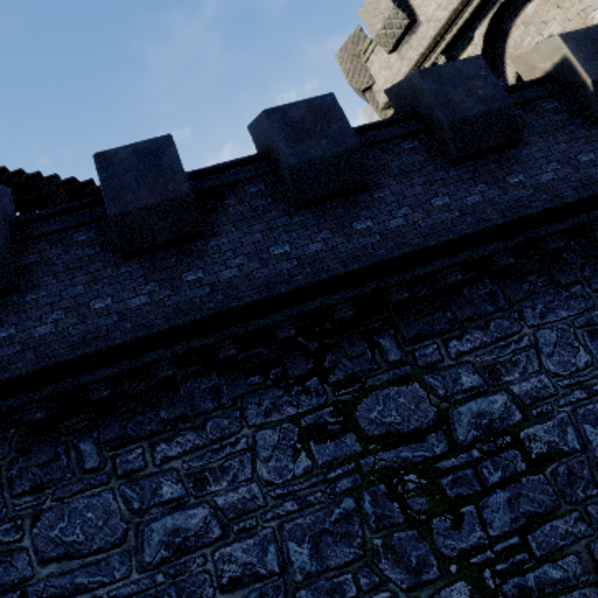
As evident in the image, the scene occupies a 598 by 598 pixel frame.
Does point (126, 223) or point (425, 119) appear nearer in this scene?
point (126, 223)

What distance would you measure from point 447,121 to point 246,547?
757 centimetres

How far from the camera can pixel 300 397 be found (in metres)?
8.64

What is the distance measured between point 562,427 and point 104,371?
7175 millimetres

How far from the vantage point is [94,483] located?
25.4ft

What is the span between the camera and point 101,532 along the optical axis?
759cm

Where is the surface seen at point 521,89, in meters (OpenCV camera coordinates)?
(4.25, -4.13, 10.61)

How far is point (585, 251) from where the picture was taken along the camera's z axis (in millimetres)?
10309

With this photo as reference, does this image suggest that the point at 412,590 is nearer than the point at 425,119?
Yes

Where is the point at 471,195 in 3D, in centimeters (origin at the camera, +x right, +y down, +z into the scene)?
(295, -188, 965)

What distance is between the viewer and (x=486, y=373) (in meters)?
9.32

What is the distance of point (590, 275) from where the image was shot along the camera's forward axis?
401 inches

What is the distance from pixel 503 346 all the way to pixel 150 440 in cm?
592

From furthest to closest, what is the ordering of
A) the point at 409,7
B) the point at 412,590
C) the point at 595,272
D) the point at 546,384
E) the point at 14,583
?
1. the point at 409,7
2. the point at 595,272
3. the point at 546,384
4. the point at 412,590
5. the point at 14,583

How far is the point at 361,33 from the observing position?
17714 millimetres

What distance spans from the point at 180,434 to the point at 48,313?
2.74 m

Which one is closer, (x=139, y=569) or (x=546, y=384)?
(x=139, y=569)

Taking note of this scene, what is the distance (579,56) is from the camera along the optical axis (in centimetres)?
1030

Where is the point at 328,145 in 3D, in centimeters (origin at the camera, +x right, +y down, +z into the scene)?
(47, -262, 883)

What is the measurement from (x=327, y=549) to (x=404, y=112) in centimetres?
775

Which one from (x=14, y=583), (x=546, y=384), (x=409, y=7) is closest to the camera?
(x=14, y=583)

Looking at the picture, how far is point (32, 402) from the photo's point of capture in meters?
7.48

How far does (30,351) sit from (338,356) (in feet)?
15.8
